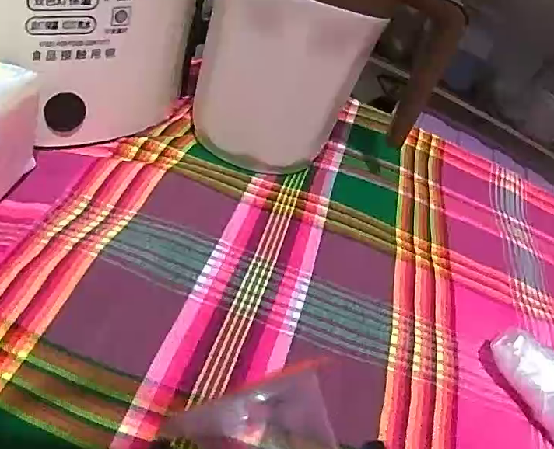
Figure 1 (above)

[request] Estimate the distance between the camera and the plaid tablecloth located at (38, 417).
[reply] Approximately 11.2 centimetres.
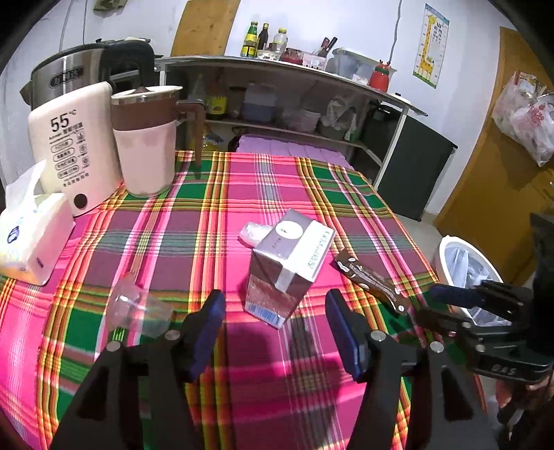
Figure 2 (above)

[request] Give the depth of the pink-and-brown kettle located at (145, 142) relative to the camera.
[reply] Approximately 18.8 centimetres.
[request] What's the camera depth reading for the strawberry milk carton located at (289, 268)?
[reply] Approximately 10.8 centimetres.
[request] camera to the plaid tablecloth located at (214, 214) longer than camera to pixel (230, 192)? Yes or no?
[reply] No.
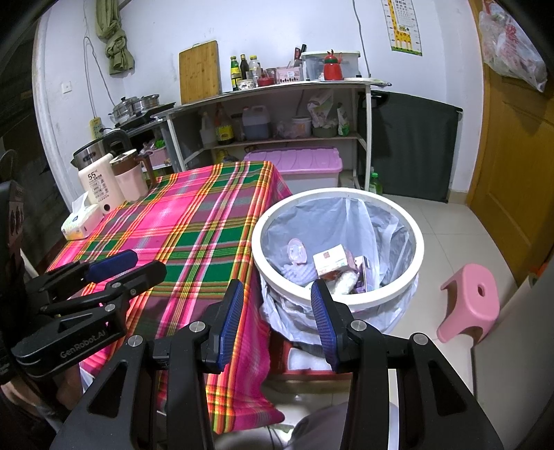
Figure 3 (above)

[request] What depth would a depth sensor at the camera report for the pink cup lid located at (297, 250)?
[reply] Approximately 34.1 centimetres.
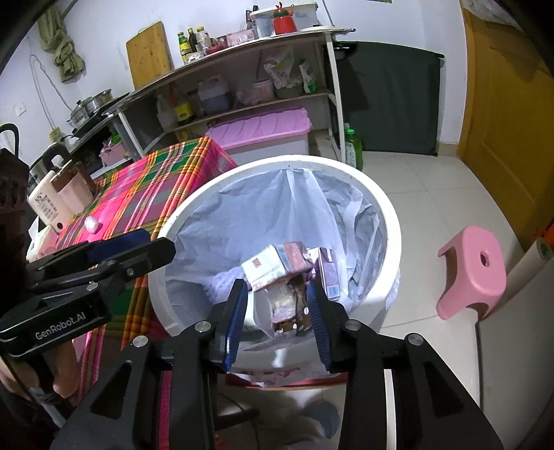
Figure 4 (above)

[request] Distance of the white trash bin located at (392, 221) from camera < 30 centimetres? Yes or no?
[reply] Yes.
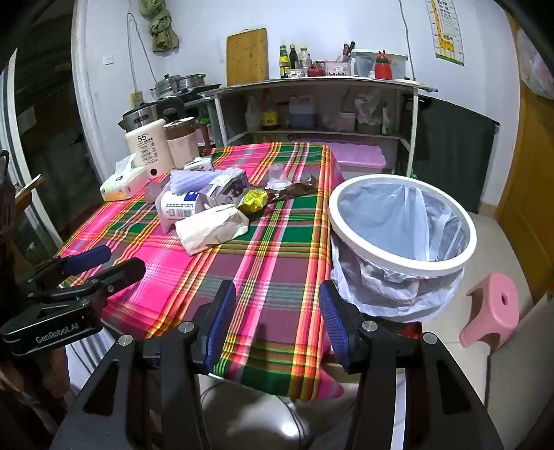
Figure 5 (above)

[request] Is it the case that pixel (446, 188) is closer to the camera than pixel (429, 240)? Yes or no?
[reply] No.
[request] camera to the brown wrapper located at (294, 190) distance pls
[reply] Approximately 33.2 centimetres.
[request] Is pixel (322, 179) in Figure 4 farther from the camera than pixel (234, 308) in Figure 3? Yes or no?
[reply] Yes.
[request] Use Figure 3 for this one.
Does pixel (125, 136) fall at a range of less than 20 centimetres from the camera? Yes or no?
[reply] No.
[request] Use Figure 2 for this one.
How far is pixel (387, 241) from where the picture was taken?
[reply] Approximately 25.6 centimetres.
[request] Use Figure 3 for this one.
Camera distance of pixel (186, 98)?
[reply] Approximately 115.3 centimetres.
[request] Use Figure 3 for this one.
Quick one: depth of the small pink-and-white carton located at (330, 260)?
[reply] Approximately 31.2 centimetres.
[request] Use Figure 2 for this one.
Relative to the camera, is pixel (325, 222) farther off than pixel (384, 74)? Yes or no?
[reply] No.
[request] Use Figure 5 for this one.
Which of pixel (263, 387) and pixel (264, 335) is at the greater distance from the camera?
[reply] Pixel (264, 335).
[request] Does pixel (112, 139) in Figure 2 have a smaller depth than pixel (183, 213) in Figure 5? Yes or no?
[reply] Yes.
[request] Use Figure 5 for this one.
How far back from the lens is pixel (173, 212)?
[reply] Approximately 28.5 centimetres.
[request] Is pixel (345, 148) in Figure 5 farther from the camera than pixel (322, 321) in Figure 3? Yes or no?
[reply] Yes.
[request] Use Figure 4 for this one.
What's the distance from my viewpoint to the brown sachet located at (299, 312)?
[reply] Approximately 23.5 centimetres.
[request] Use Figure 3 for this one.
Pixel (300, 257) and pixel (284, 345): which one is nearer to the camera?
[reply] Pixel (300, 257).
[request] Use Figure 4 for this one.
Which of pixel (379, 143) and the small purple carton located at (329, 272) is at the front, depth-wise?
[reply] The small purple carton located at (329, 272).
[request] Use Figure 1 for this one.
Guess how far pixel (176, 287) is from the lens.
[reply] Approximately 16.5 centimetres.
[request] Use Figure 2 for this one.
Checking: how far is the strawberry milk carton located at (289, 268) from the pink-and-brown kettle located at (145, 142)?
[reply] Approximately 20.8 centimetres.
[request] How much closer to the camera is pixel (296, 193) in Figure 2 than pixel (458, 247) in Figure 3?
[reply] 52.8 centimetres.
